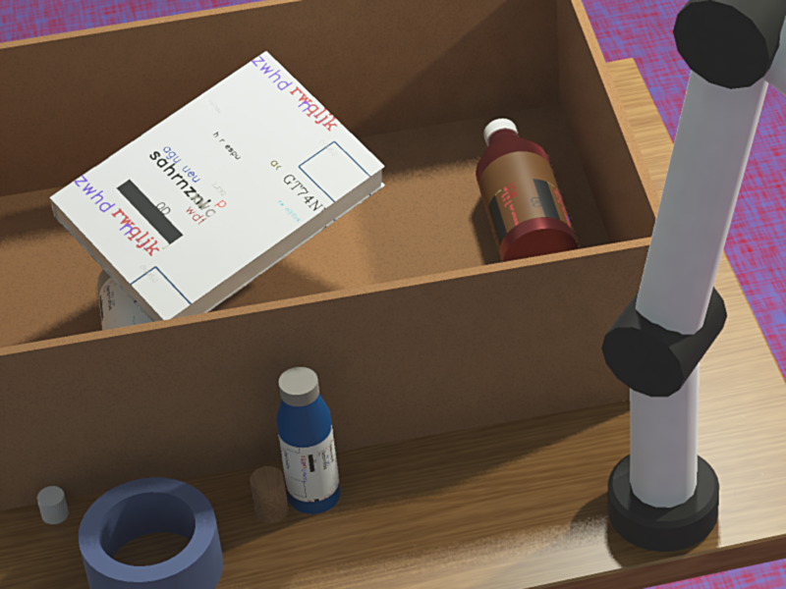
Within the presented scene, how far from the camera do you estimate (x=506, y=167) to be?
207.3 cm

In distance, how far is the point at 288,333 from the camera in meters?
1.834

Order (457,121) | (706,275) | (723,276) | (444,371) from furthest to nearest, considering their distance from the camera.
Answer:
(457,121), (723,276), (444,371), (706,275)

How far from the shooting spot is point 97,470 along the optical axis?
1.901 metres

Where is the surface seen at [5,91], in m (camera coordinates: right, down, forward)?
(-0.348, -0.182, 2.116)

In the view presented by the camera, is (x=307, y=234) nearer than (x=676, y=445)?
No

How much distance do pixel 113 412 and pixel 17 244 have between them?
0.339 metres

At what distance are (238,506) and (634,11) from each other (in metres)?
1.804

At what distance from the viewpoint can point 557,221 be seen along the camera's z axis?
2022 millimetres

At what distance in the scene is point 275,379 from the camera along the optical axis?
6.120ft

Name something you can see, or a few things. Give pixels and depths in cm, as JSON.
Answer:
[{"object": "cap", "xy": [52, 505], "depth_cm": 188.3}, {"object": "bottle", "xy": [522, 196], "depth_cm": 204.1}]

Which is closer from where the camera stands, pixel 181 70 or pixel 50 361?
pixel 50 361

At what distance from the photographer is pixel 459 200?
7.037ft

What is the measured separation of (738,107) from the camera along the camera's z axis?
4.978 feet

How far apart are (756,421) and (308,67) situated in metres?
0.539

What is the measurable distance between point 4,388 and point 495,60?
611mm

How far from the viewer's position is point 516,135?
2.128m

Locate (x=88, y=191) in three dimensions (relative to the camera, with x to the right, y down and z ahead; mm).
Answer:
(-257, -87, 1995)
